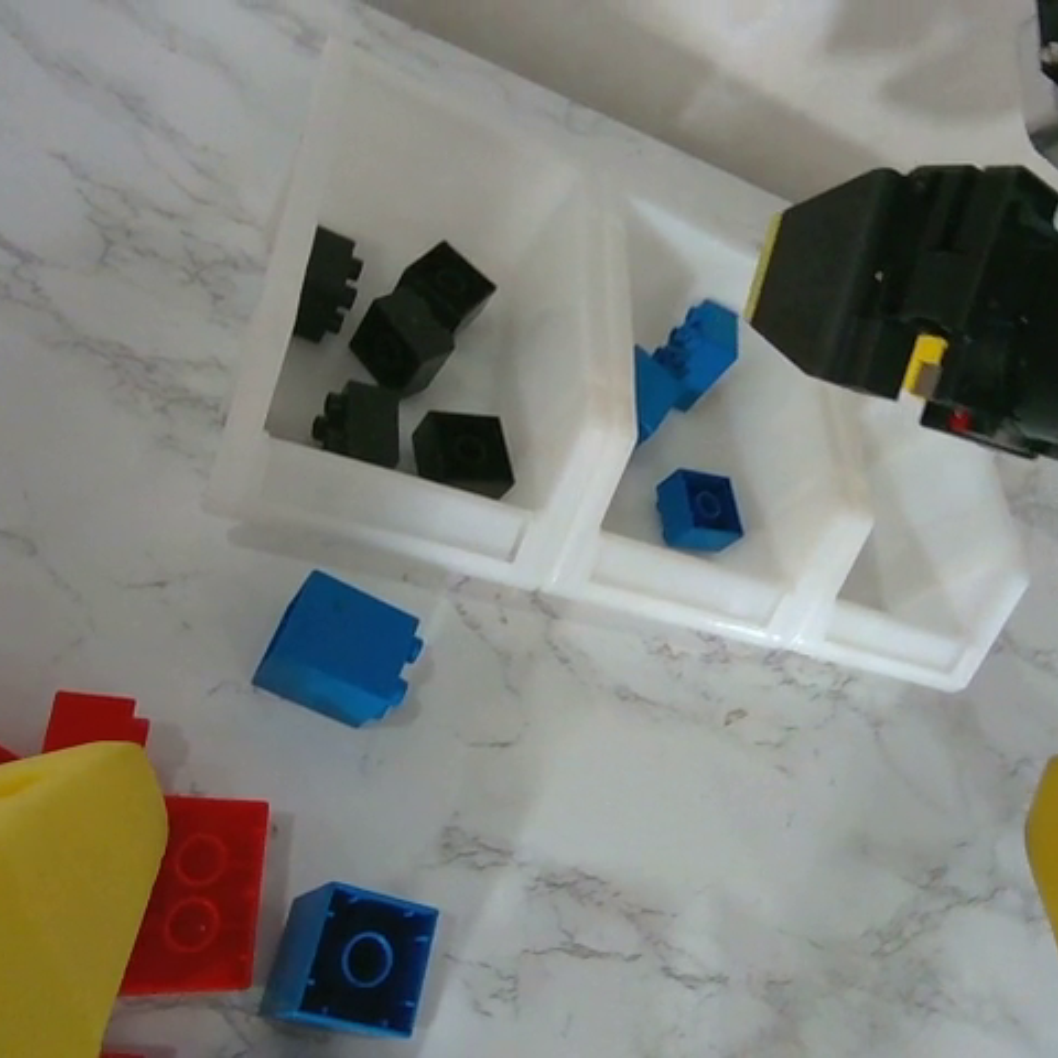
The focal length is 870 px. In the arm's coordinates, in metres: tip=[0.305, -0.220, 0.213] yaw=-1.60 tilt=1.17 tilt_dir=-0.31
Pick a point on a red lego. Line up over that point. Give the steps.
Red lego: pixel (195, 946)
Spot straight below the gripper: (222, 948)
Error right in the image ≈ -0.007 m
Error up in the image ≈ 0.001 m
Image right, in the arm's axes = (cos(yaw), sin(yaw)) = (cos(-1.60), sin(-1.60)) = (-0.029, -1.000)
Image up, in the arm's axes = (-sin(yaw), cos(yaw)) = (1.000, -0.029)
Move = error right * image right + error up * image up = -0.007 * (-0.029, -1.000) + 0.001 * (1.000, -0.029) = (0.001, 0.007) m
New position = tip + move = (0.305, -0.220) + (0.001, 0.007) = (0.306, -0.213) m
Length of the move = sqrt(0.001^2 + 0.007^2) = 0.007 m
Lined up before the move (within 0.02 m)? 0.007 < 0.02, so yes
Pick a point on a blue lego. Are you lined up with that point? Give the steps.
Blue lego: pixel (355, 946)
Spot straight below the gripper: (222, 948)
Error right in the image ≈ 0.031 m
Error up in the image ≈ 0.002 m
Image right, in the arm's axes = (cos(yaw), sin(yaw)) = (cos(-1.60), sin(-1.60)) = (-0.029, -1.000)
Image up, in the arm's axes = (-sin(yaw), cos(yaw)) = (1.000, -0.029)
Move = error right * image right + error up * image up = 0.031 * (-0.029, -1.000) + 0.002 * (1.000, -0.029) = (0.001, -0.031) m
New position = tip + move = (0.305, -0.220) + (0.001, -0.031) = (0.306, -0.251) m
Length of the move = sqrt(0.001^2 + (-0.031)^2) = 0.031 m
Lined up (within 0.02 m)? 0.031 >= 0.02, so no
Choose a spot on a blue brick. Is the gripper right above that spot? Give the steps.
Blue brick: pixel (699, 508)
Spot straight below the gripper: (222, 948)
Error right in the image ≈ 0.162 m
Error up in the image ≈ 0.192 m
Image right, in the arm's axes = (cos(yaw), sin(yaw)) = (cos(-1.60), sin(-1.60)) = (-0.029, -1.000)
Image up, in the arm's axes = (-sin(yaw), cos(yaw)) = (1.000, -0.029)
Move = error right * image right + error up * image up = 0.162 * (-0.029, -1.000) + 0.192 * (1.000, -0.029) = (0.187, -0.168) m
New position = tip + move = (0.305, -0.220) + (0.187, -0.168) = (0.492, -0.388) m
Length of the move = sqrt(0.187^2 + (-0.168)^2) = 0.251 m
Lined up (within 0.02 m)? 0.251 >= 0.02, so no
